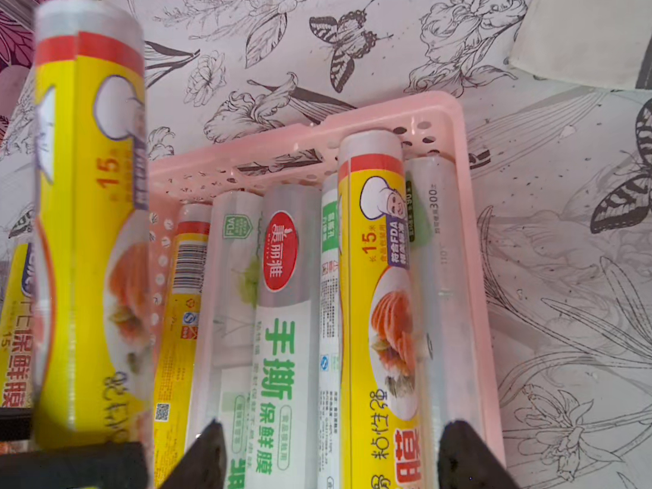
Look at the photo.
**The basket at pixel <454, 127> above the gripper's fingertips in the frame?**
Yes.

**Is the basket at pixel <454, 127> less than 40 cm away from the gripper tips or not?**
Yes.

